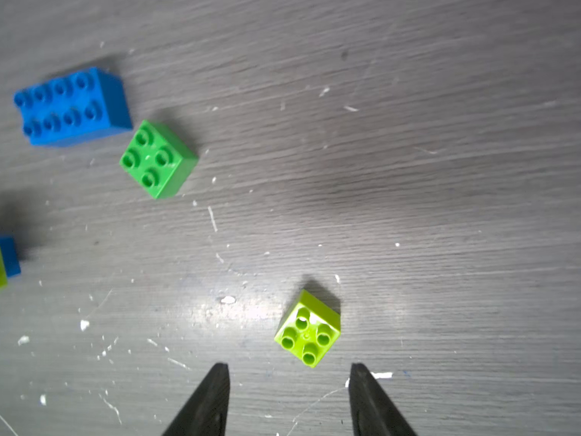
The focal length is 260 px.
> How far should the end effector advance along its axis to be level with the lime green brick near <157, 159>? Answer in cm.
9.1 cm.
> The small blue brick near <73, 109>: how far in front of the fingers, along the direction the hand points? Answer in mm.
111 mm.
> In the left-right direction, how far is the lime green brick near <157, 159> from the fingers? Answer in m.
Left: 0.085 m.
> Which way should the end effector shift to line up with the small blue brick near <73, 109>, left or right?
Left.
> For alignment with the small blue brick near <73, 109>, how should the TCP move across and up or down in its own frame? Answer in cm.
Left: 14.1 cm; up: 7.9 cm.
